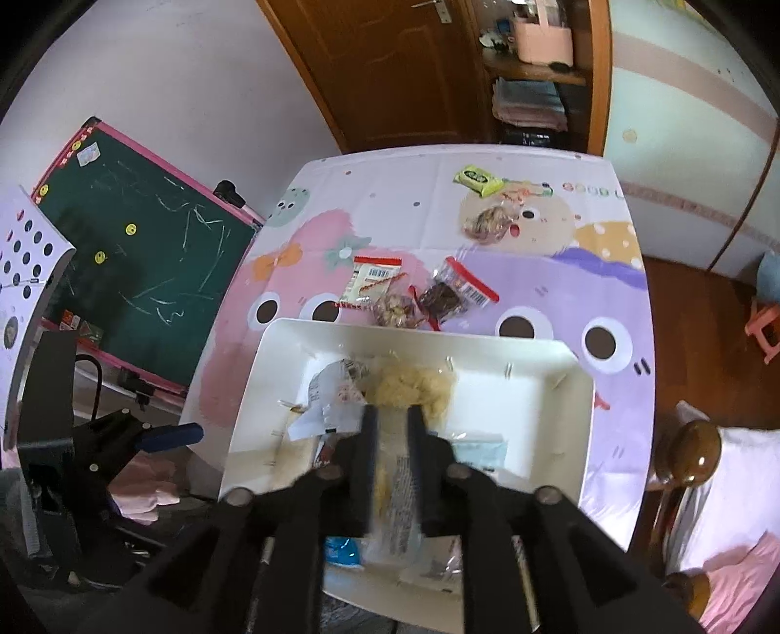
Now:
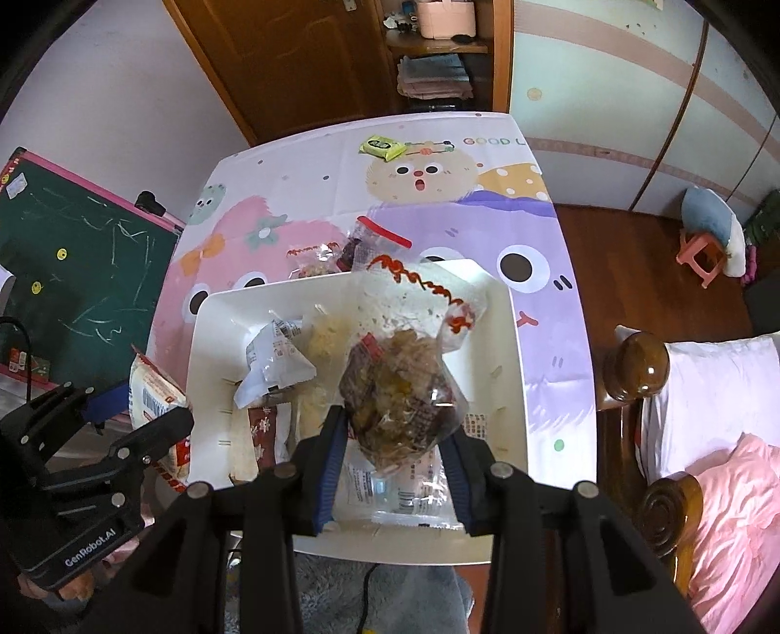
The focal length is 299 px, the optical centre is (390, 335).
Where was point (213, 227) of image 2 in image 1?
[291, 235]
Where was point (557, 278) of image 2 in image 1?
[638, 361]
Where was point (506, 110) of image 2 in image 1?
[601, 151]
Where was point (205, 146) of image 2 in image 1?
[293, 142]
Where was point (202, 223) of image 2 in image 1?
[280, 227]
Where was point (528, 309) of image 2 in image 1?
[603, 391]
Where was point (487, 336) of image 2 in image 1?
[558, 417]
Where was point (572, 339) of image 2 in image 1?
[637, 429]
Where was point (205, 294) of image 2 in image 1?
[274, 305]
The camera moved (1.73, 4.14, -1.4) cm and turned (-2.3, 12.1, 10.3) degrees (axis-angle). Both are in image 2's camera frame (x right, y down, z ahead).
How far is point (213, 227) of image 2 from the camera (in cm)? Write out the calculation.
In image 1: (291, 235)
Lens distortion: too large to triangulate
Estimated depth ≈ 45.7 cm
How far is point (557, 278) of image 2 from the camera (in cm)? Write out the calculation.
In image 1: (638, 361)
Lens distortion: too large to triangulate
Estimated depth ≈ 31.5 cm
